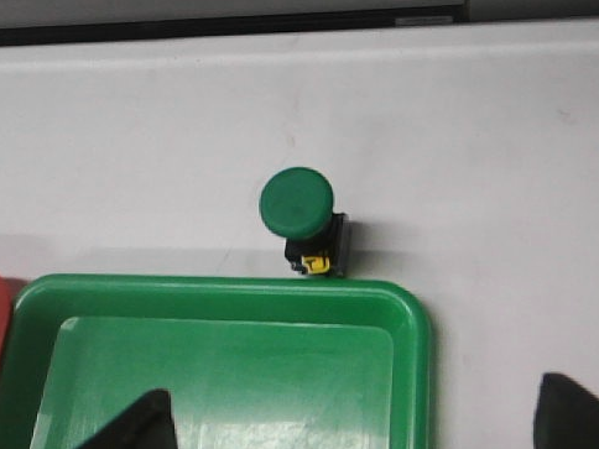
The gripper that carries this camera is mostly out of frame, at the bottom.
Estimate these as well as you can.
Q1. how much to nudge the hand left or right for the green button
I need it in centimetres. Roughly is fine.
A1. 3 cm left

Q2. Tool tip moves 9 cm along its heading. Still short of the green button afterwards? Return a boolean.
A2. true

